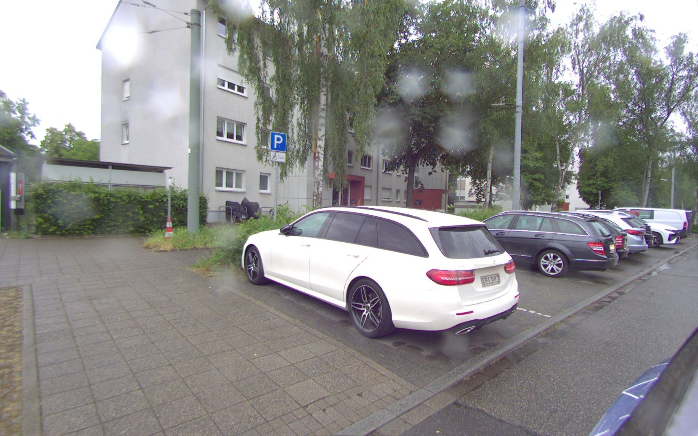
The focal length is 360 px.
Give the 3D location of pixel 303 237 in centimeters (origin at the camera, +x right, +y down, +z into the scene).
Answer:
(-62, 33, 542)

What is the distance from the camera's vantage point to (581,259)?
312 inches

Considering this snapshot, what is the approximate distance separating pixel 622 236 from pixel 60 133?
8226 cm

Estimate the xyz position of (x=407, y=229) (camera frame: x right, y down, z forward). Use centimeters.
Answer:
(74, 17, 421)

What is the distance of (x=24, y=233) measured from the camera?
10.4 m

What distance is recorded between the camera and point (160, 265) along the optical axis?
24.2 ft

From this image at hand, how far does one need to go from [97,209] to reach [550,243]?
13083mm

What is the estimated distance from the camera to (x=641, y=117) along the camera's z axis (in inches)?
1162

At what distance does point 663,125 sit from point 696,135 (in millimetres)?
2369

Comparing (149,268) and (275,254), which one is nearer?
(275,254)

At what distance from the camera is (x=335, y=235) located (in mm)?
4842

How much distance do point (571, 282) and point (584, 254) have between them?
812mm

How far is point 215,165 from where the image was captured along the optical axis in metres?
19.3

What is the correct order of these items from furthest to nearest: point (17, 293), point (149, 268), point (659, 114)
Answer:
point (659, 114) → point (149, 268) → point (17, 293)

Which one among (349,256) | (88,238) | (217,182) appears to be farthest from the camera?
(217,182)

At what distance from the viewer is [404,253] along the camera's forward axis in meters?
4.01

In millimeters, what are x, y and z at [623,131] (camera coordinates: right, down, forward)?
(21152, -5991, 27365)

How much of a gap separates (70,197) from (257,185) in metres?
11.2

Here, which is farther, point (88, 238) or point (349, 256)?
point (88, 238)

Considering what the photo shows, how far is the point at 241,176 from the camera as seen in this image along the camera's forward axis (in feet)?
69.5

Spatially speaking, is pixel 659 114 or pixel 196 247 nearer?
pixel 196 247

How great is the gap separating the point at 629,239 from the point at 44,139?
3270 inches

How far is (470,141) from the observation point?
23.2 meters
